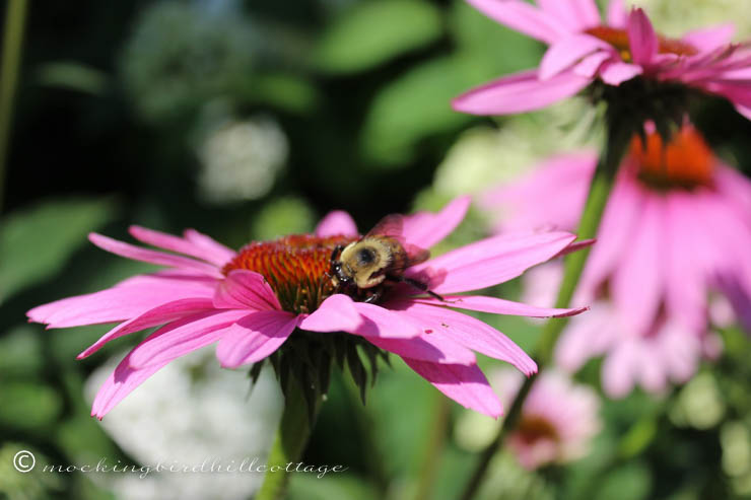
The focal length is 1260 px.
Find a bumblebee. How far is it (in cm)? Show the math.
Position in the image: (377, 263)
Edges: (332, 280), (423, 248)
Size in pixels = √((423 − 332)² + (280 − 248)²) = 96 px
Real size ≈ 1.9 cm
Depth = focal length × real size ÷ size in pixels = 1260 × 1.9 ÷ 96 = 24.9 cm
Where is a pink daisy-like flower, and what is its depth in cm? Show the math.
Position in the image: (312, 303)
Edges: (31, 311), (579, 311)
Size in pixels = 579 − 31 = 548 px
Real size ≈ 10.1 cm
Depth = focal length × real size ÷ size in pixels = 1260 × 10.1 ÷ 548 = 23.2 cm
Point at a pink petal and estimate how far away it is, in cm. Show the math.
Position in the image: (124, 300)
Edges: (30, 318), (215, 280)
Size in pixels = √((215 − 30)² + (318 − 280)²) = 189 px
Real size ≈ 3.6 cm
Depth = focal length × real size ÷ size in pixels = 1260 × 3.6 ÷ 189 = 24.0 cm
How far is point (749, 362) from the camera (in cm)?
36.6
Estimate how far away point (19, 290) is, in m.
0.363
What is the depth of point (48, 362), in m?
0.344
